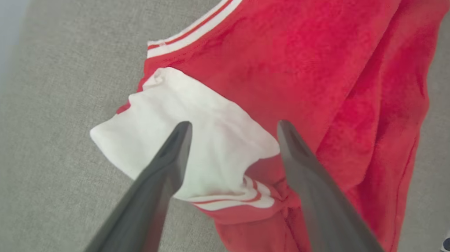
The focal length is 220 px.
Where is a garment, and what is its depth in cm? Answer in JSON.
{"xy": [307, 53], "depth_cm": 16.0}
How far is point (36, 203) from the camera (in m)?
0.21
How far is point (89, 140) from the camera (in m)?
0.20
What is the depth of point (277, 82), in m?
0.16
